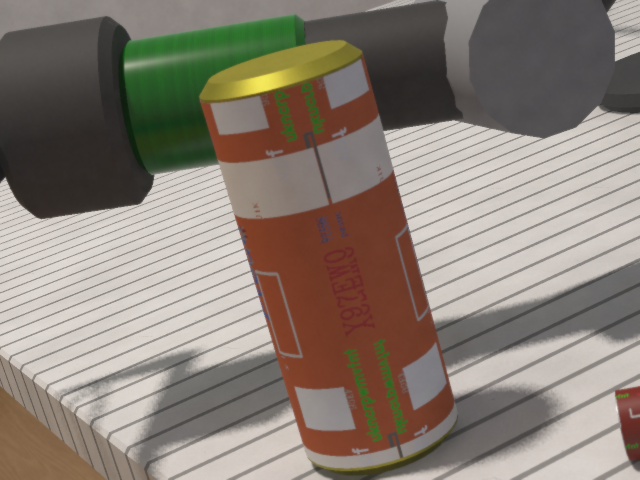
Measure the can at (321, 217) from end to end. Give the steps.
Real size ≈ 13.9 cm
Opposite edges: (274, 53), (393, 469)
Size in pixels = √((393 − 274)² + (469 − 53)²) = 433 px
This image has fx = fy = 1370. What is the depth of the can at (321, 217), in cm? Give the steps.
Depth = focal length × real size ÷ size in pixels = 1370 × 13.9 ÷ 433 = 44.0 cm
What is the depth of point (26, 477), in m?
2.509
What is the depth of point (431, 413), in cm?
44.1
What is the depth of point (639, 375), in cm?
46.1
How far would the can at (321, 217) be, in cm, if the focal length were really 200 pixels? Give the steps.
Depth = focal length × real size ÷ size in pixels = 200 × 13.9 ÷ 433 = 6.4 cm
